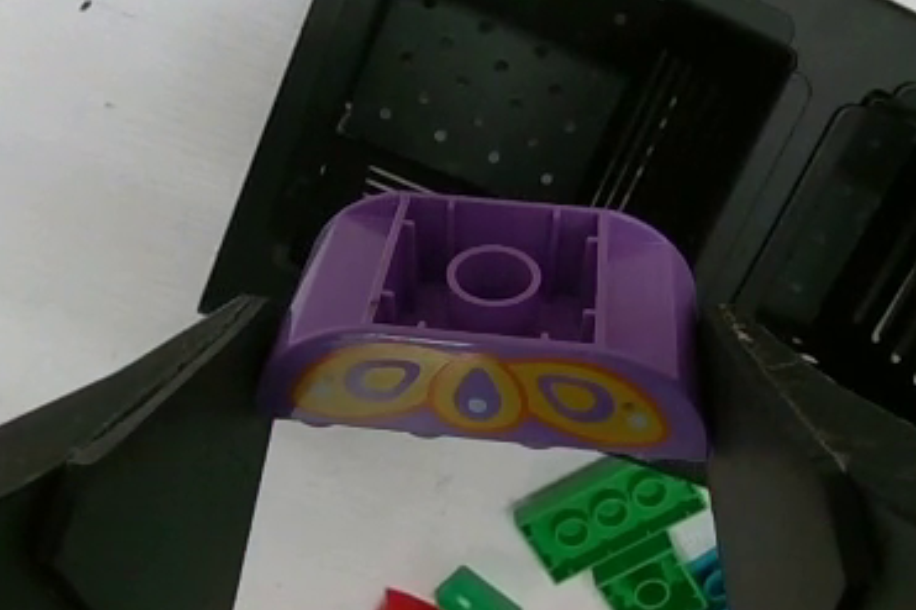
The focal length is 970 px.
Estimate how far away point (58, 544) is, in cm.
8.0
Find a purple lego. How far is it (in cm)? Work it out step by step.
Location: (475, 317)
Edge pixels: (294, 299), (692, 341)
Apparent size = sqrt((692 - 294)^2 + (341 - 299)^2) = 400 px
Physical size ≈ 5.6 cm
Depth = focal length * physical size / apparent size = 970 * 5.6 / 400 = 13.6 cm
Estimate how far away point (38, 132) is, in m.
0.301
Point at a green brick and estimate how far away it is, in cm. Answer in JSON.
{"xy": [606, 507], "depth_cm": 35.4}
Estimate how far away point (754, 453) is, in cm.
11.0
